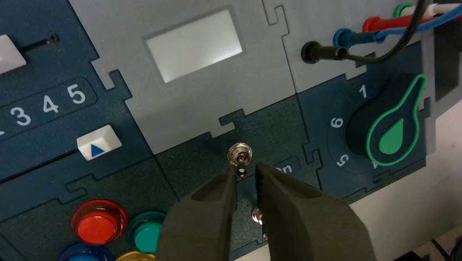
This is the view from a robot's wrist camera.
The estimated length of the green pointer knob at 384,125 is 5.7 cm.
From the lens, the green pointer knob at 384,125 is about 15.5 cm away.
